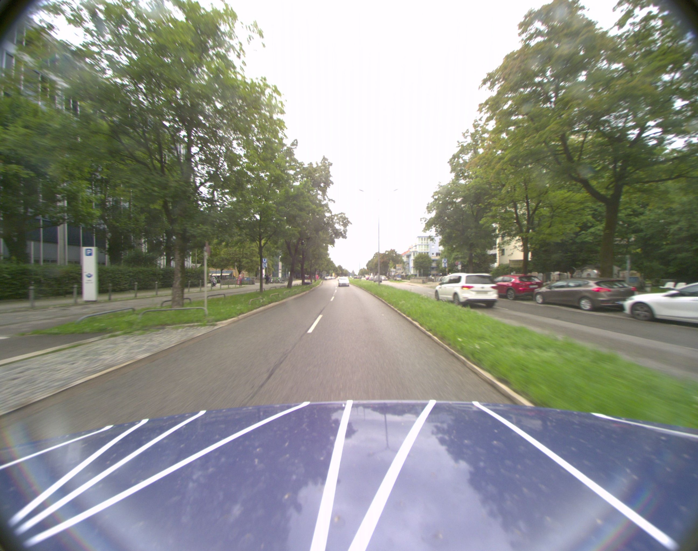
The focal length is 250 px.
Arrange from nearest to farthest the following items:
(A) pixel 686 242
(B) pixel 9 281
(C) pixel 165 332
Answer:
(C) pixel 165 332 → (B) pixel 9 281 → (A) pixel 686 242

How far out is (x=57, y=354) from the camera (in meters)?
5.40

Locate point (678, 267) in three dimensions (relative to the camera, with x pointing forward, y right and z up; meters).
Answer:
(22.84, 30.55, 1.02)

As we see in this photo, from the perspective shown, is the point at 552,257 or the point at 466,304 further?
the point at 552,257

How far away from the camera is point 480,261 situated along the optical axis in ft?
142

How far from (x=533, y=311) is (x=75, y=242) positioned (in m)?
37.1

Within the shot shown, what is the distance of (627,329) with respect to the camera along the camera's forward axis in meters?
7.59

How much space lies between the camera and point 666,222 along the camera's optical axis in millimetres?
21166

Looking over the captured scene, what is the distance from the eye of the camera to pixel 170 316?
892 centimetres

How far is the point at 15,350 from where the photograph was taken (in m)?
5.52

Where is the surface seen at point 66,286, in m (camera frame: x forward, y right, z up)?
(15.24, -17.64, -0.50)

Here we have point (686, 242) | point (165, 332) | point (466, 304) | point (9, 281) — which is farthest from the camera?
point (686, 242)

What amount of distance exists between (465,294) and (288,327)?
7.74 metres

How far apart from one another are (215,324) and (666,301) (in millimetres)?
14813

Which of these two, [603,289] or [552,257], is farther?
[552,257]

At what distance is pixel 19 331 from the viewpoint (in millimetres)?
6986

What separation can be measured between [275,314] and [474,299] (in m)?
8.65

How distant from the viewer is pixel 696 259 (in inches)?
796

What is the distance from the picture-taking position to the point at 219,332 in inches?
309

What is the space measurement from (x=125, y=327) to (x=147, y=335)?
2.48 feet

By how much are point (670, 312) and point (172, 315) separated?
16742mm

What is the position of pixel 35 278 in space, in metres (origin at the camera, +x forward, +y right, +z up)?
(13.64, -17.53, -0.02)
